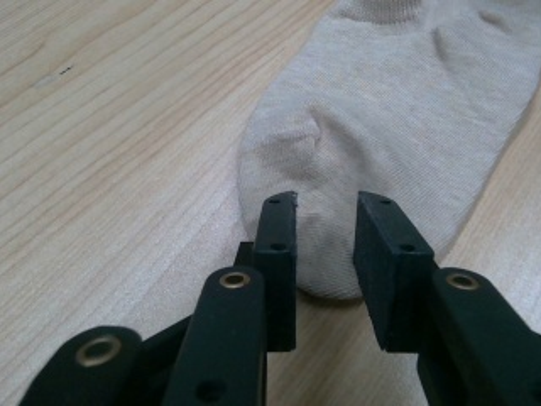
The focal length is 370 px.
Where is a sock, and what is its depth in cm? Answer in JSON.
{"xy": [391, 107], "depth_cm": 12.2}
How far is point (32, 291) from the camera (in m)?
0.111
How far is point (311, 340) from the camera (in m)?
0.103
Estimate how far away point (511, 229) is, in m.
0.115
